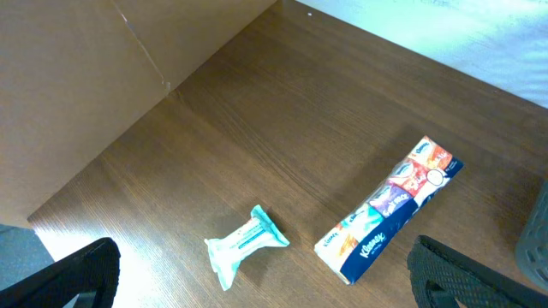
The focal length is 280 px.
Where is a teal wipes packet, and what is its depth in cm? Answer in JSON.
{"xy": [247, 244], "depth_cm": 43.1}
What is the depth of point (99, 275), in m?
0.08
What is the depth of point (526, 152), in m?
0.49
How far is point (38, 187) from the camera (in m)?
0.53
